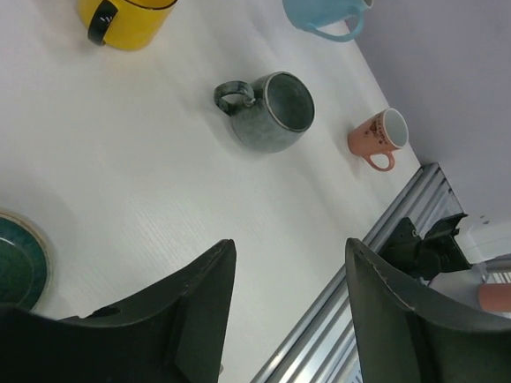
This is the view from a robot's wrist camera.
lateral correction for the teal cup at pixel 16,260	left
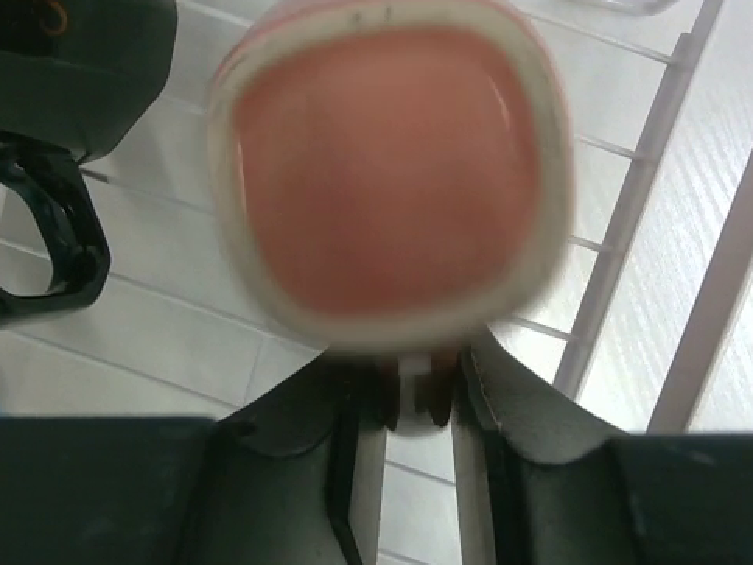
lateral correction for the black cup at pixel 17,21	left
